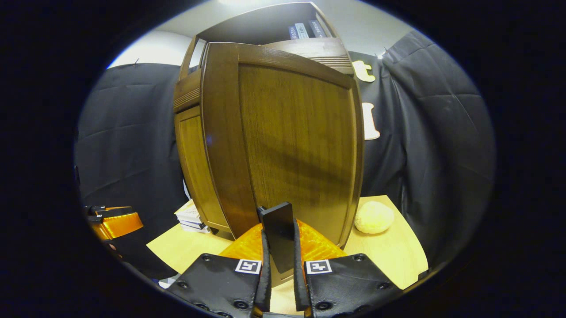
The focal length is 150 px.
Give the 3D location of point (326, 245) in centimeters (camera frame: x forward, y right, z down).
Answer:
(8.8, 3.2, 7.2)

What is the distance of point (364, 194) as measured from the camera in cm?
92.1

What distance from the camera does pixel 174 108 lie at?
1.080 feet

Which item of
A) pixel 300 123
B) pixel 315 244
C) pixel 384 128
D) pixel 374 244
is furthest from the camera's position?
pixel 384 128

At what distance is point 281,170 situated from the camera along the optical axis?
0.571 ft

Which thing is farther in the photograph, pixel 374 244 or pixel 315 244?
pixel 374 244

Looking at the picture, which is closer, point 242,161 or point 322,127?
point 242,161

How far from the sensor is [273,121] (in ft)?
0.513

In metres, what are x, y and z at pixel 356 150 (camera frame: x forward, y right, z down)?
(0.247, 0.139, -0.027)

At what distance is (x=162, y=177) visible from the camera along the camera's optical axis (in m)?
0.763

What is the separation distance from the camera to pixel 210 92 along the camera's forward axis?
0.342 ft

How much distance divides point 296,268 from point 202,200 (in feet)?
1.554

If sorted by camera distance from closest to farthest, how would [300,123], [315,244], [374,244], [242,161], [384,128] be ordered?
1. [315,244]
2. [242,161]
3. [300,123]
4. [374,244]
5. [384,128]

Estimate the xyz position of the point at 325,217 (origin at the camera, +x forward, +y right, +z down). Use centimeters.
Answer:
(24.1, 7.7, 11.8)

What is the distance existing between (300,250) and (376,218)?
1.627ft

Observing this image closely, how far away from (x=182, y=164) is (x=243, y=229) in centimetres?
38.7

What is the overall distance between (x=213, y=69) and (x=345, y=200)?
32.0cm

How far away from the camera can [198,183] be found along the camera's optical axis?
39.6 cm

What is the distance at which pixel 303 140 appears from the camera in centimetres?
18.3

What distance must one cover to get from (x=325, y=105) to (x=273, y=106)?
8.8cm

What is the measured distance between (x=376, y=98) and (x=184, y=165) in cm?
120.4

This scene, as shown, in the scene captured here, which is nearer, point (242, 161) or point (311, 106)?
point (242, 161)

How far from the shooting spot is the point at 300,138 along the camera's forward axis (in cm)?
17.9
